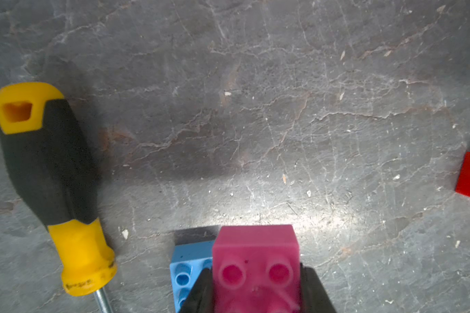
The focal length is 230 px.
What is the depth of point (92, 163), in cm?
13.0
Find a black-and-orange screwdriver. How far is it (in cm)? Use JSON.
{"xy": [51, 166], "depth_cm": 10.9}
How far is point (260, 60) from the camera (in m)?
0.14
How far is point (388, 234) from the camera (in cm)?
18.3
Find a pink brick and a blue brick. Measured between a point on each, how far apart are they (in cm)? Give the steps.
Pink brick: pixel (255, 252), depth ≈ 8.2 cm
Blue brick: pixel (193, 255), depth ≈ 14.4 cm
Offset across the image ≈ 4.7 cm
Depth offset = 14.4 - 8.2 = 6.2 cm
Total distance = √(offset across the image² + depth offset²) = √(4.7² + 6.2²) = 7.8 cm
